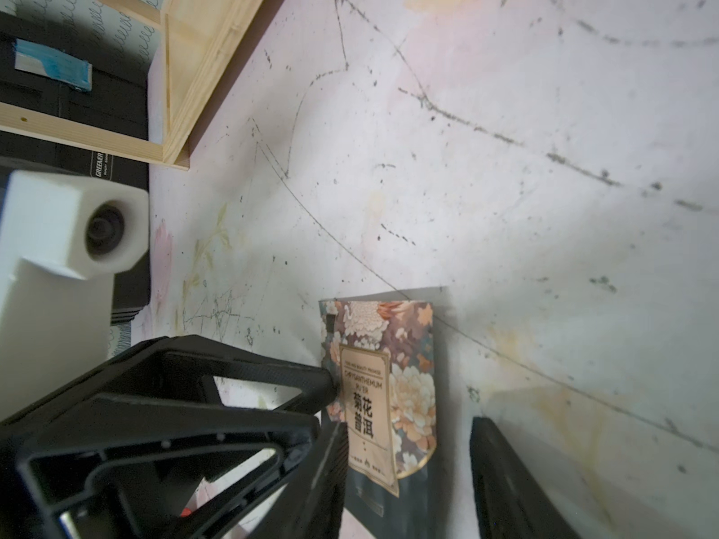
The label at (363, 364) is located 4.0 cm from the end effector's fingertips.
